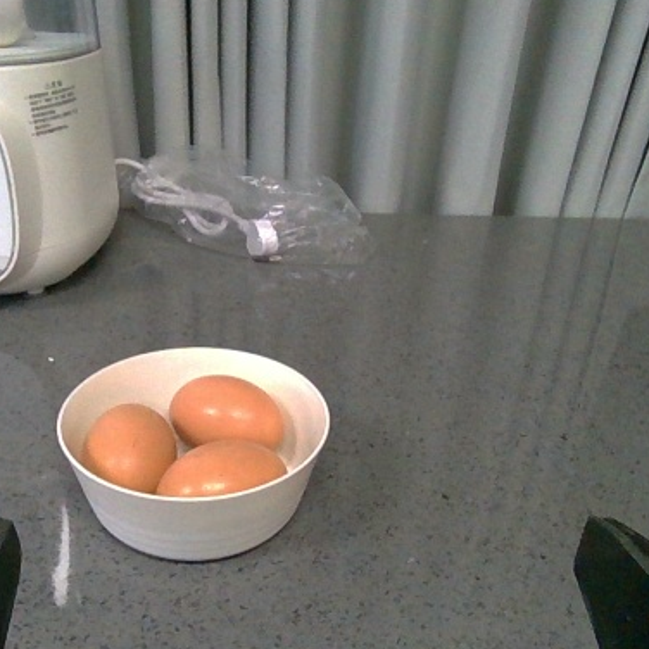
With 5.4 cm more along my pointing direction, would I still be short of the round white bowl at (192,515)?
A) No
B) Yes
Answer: B
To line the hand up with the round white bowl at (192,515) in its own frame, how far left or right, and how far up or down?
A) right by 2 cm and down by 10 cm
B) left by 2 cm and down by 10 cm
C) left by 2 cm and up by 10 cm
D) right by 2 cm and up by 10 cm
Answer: B
